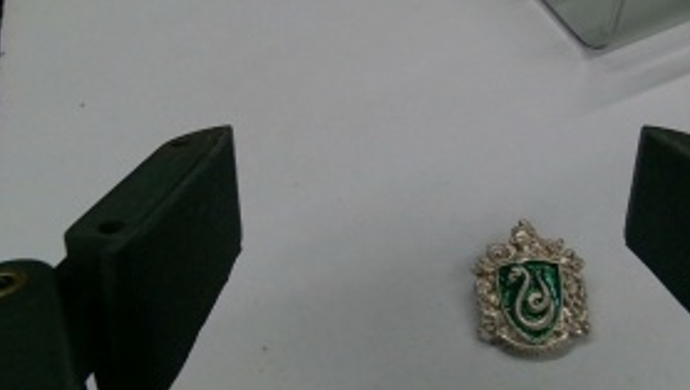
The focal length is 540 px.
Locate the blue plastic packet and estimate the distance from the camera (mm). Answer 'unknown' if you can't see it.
unknown
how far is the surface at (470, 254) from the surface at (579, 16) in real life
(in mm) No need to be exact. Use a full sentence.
In the real scene, the surface at (579, 16) and the surface at (470, 254) are separated by 112 mm, point to point.
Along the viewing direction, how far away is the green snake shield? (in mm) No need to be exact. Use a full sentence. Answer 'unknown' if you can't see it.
The distance between the lens and the green snake shield is 160 mm.
